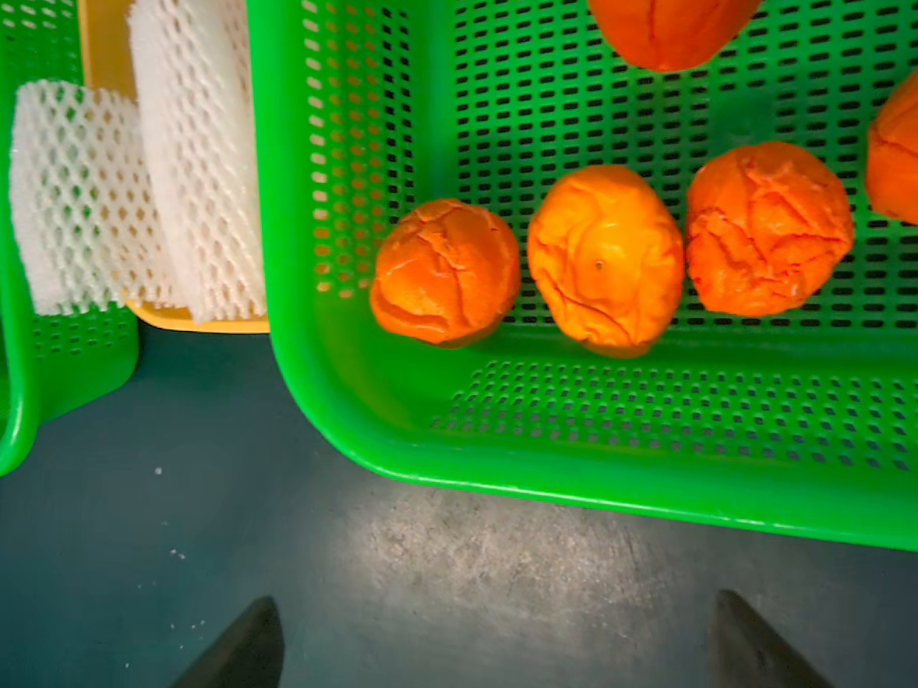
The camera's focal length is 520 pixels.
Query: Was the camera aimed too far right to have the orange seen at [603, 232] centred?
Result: no
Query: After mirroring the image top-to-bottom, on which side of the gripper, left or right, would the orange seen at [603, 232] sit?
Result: right
